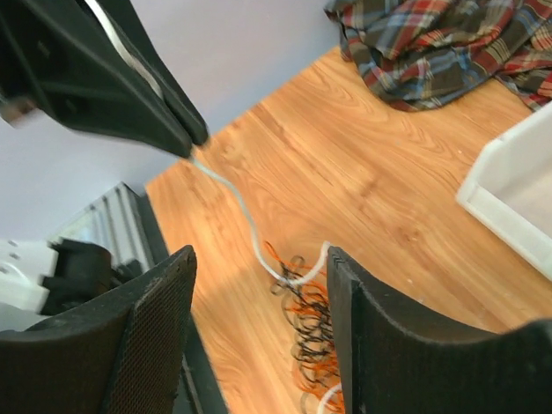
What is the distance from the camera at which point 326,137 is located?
58.3cm

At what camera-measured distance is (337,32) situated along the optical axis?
2.466 feet

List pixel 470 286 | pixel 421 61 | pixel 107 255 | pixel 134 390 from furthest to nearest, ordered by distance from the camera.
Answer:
pixel 421 61
pixel 107 255
pixel 470 286
pixel 134 390

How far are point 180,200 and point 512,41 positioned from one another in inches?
21.28

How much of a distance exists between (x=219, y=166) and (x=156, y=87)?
487 millimetres

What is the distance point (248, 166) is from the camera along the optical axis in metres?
0.619

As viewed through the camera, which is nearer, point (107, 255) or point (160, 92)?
point (160, 92)

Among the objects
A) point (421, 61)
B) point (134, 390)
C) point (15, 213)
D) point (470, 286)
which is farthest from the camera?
point (15, 213)

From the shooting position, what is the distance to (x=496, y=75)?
0.506 meters

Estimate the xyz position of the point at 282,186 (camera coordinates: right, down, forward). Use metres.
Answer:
(0.009, -0.031, 0.560)

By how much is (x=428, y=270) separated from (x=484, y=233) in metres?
0.071

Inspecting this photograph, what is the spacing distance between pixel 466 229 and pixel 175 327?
383 mm

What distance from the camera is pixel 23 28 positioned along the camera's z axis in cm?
16.1

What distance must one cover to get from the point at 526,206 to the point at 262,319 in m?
0.313

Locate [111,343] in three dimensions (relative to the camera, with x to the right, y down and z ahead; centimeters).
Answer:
(-2.8, 2.3, 6.5)

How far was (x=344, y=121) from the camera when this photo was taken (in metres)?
0.588

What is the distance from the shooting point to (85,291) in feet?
1.339

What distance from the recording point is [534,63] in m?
0.478

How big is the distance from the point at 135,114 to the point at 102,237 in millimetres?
560

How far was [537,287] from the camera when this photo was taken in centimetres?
34.7

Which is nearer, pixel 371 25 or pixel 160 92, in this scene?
pixel 160 92

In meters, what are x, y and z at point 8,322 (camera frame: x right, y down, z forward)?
(-0.425, 0.184, 0.597)

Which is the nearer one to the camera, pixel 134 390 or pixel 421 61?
pixel 134 390
